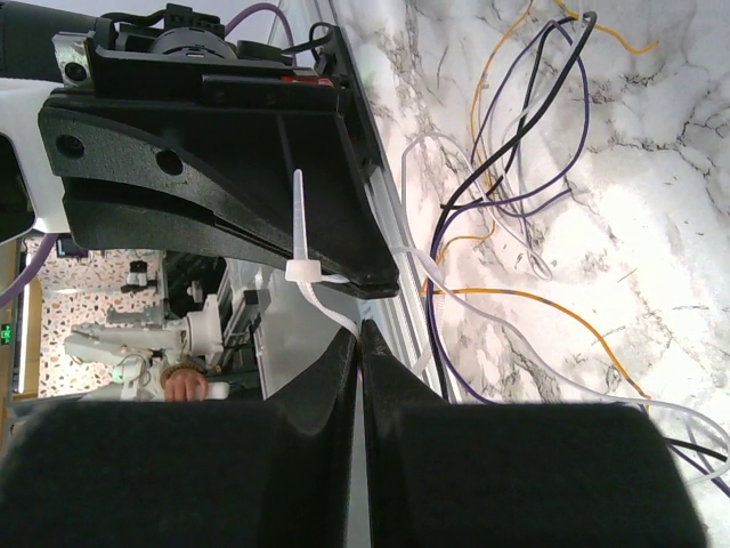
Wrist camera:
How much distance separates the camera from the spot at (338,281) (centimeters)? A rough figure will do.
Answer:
~14 centimeters
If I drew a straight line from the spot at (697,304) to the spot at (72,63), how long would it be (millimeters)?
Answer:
~265 millimeters
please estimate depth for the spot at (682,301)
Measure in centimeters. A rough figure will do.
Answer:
~21 centimeters
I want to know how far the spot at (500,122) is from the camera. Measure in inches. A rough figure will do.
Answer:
~12 inches
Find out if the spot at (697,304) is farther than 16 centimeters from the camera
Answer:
Yes
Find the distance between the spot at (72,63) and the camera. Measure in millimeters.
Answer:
~145 millimeters
